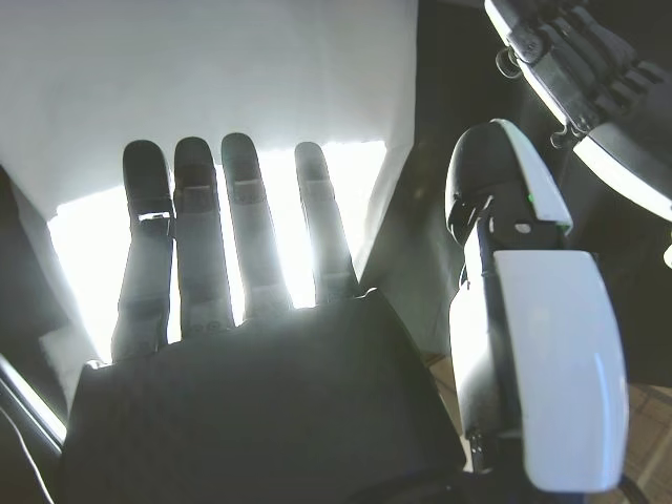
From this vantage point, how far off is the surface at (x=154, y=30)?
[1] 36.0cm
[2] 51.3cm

[1]

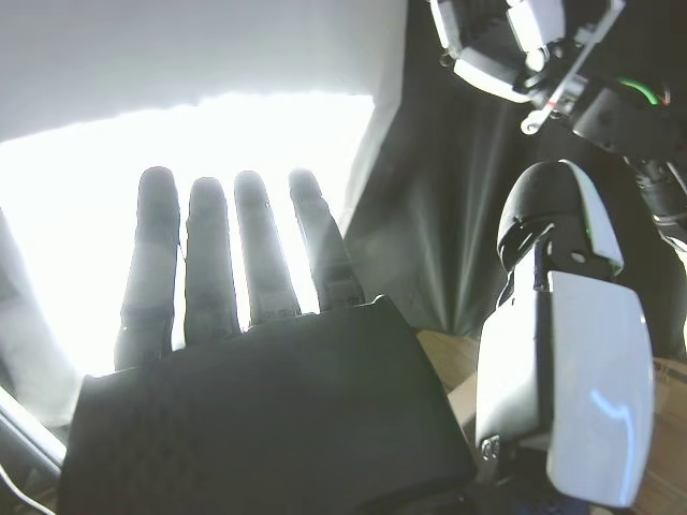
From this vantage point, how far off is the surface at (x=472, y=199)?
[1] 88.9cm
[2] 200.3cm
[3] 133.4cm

[1]

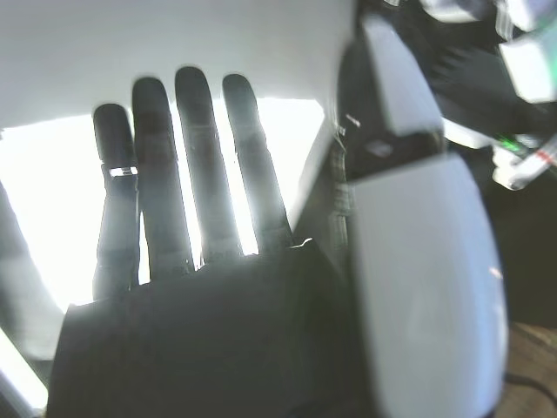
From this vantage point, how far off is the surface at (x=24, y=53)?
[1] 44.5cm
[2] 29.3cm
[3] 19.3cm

[2]

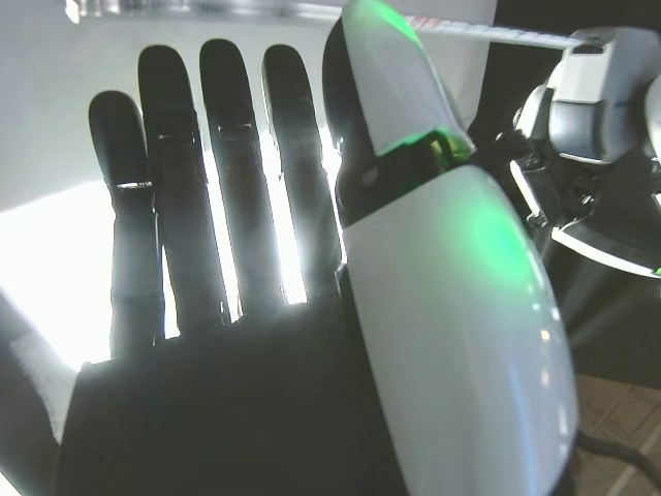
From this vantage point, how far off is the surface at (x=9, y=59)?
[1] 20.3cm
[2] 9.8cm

[1]

